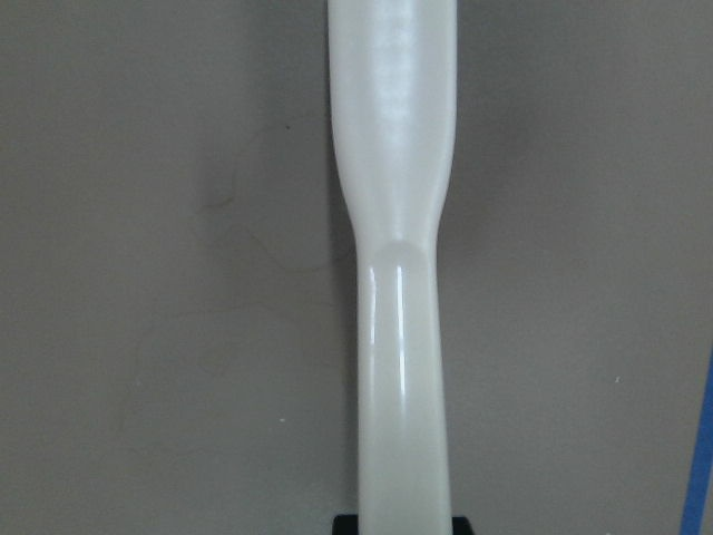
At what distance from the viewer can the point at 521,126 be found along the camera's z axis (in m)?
0.225

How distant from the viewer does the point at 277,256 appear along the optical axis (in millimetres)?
237

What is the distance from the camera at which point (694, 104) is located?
0.222 m

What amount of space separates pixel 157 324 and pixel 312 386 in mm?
79

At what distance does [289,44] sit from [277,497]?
0.215 meters

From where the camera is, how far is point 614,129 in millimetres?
225

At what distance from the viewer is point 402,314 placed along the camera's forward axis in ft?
0.556

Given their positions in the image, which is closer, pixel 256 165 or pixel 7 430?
pixel 256 165

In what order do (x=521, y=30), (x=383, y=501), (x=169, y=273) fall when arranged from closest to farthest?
1. (x=383, y=501)
2. (x=521, y=30)
3. (x=169, y=273)

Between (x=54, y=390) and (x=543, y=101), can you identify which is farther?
(x=54, y=390)

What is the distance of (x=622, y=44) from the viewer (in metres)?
0.218

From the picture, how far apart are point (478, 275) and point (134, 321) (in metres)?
0.163

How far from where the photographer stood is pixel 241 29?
0.719 ft

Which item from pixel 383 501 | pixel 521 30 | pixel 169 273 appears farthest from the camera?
pixel 169 273

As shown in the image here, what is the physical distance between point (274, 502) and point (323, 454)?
0.120 feet

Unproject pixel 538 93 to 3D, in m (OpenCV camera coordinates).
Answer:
(0.078, -0.075, 0.222)

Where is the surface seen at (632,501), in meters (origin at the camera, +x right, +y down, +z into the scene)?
(0.137, 0.118, 0.257)

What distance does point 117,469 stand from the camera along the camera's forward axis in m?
0.258

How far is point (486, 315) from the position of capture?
241mm

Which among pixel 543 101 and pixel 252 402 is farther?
pixel 252 402

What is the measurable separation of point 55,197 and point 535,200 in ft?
0.712

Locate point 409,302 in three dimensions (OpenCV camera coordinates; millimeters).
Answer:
(17, 12, 171)

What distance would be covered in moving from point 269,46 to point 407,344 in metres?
0.142
